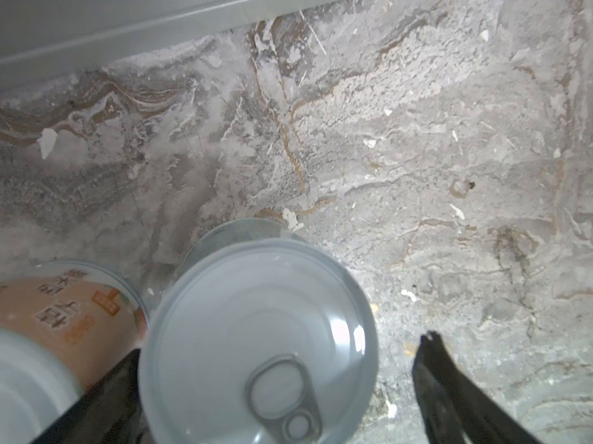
how far ahead of the gripper tips is the short pull-tab can near (234, 288) along its axis
5 mm
Lining up with the short pull-tab can near (234, 288) — what's the left/right and up/down move for the gripper?
left by 13 mm / up by 26 mm
